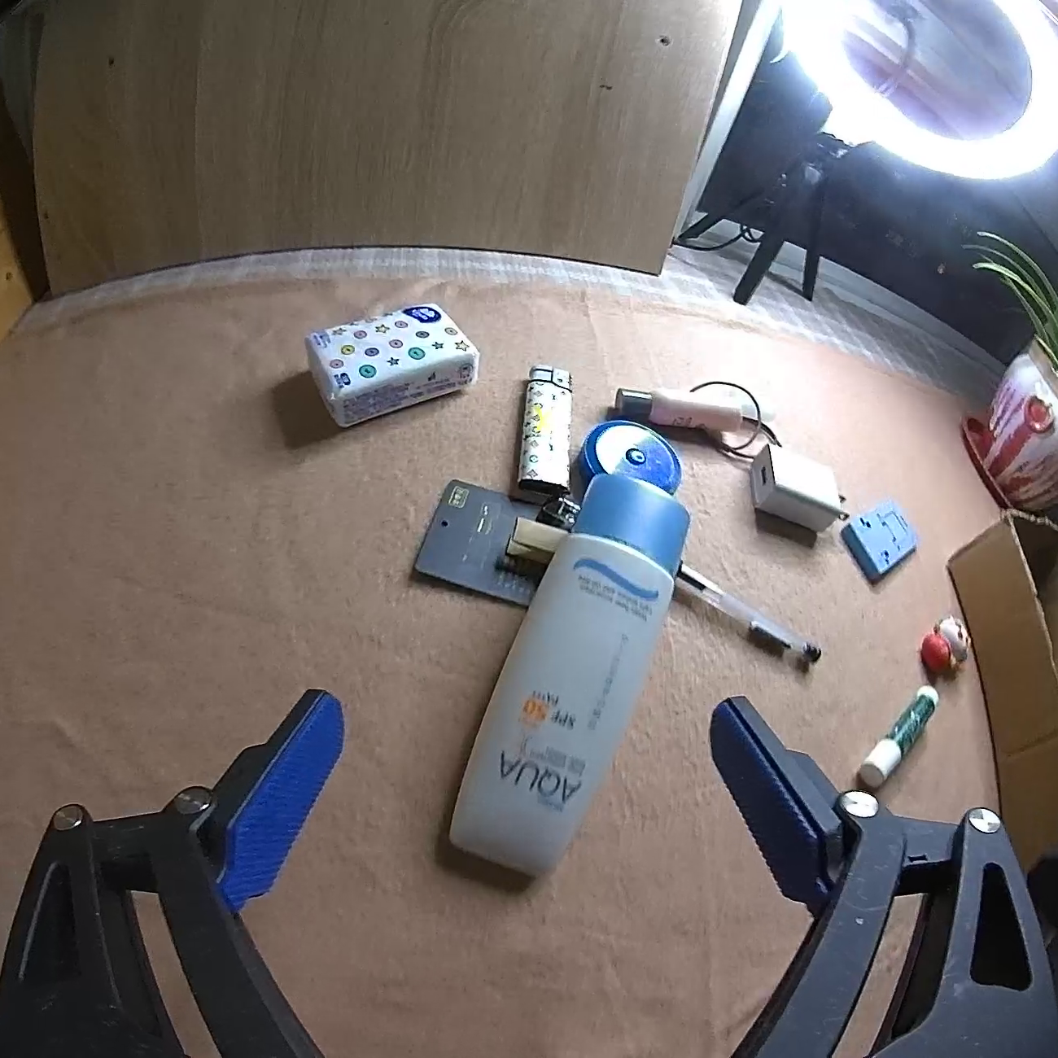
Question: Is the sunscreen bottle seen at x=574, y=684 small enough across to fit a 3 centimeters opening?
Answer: no

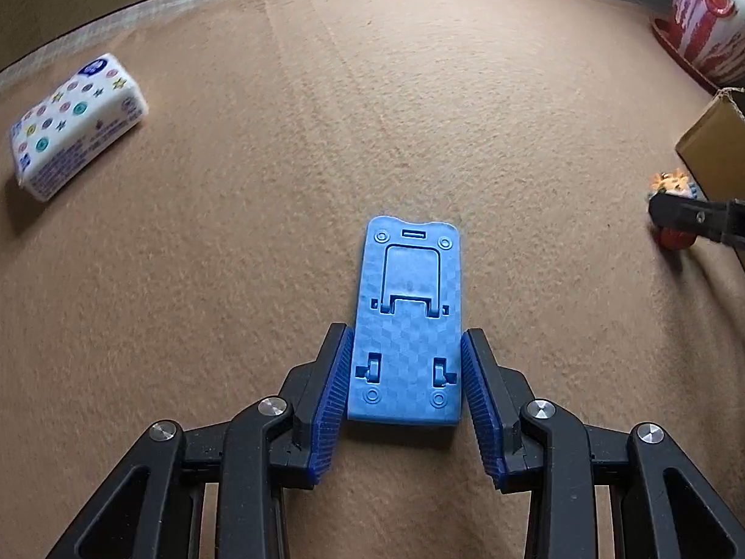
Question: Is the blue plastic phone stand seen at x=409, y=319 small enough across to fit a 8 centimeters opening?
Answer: yes

